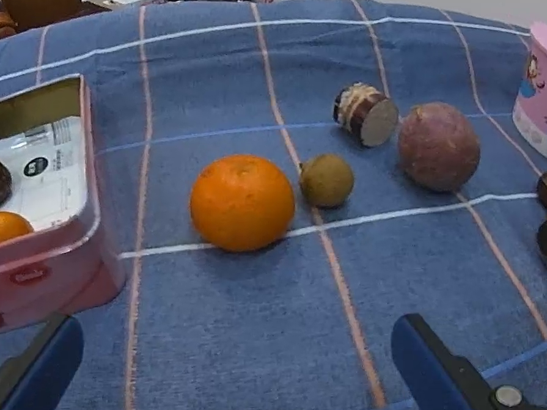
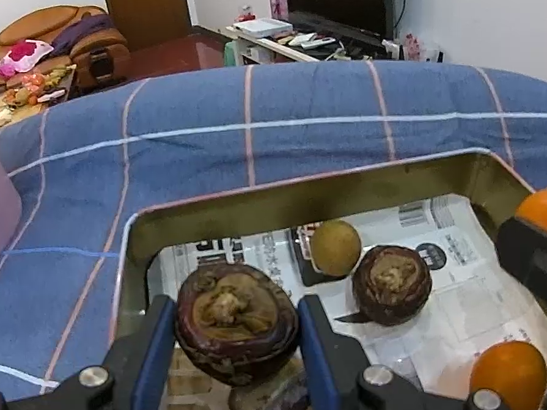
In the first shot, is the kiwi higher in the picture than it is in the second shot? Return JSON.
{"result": "yes"}
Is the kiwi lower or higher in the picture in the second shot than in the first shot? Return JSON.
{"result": "lower"}
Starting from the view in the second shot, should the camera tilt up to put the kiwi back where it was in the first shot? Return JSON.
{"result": "no"}
